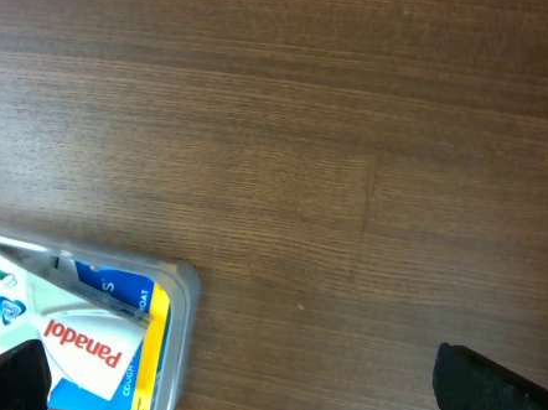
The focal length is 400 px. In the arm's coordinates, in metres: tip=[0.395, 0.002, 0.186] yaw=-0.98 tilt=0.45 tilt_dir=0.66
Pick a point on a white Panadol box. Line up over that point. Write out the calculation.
White Panadol box: at (83, 349)
Where the gripper would land: (261, 267)
Offset right in the image ~ -0.103 m
Offset up in the image ~ -0.043 m
Image right, in the arm's axes = (cos(yaw), sin(yaw)) = (cos(-0.98), sin(-0.98)) = (0.557, -0.830)
Image up, in the arm's axes = (-sin(yaw), cos(yaw)) = (0.830, 0.557)
Move = offset right * image right + offset up * image up = -0.103 * (0.557, -0.830) + (-0.043) * (0.830, 0.557) = (-0.093, 0.062) m
Target = tip + move = (0.395, 0.002) + (-0.093, 0.062) = (0.302, 0.064) m
Distance to move = sqrt((-0.093)**2 + 0.062**2) = 0.112 m
Lined up already (within 0.02 m)? 0.112 >= 0.02, so no
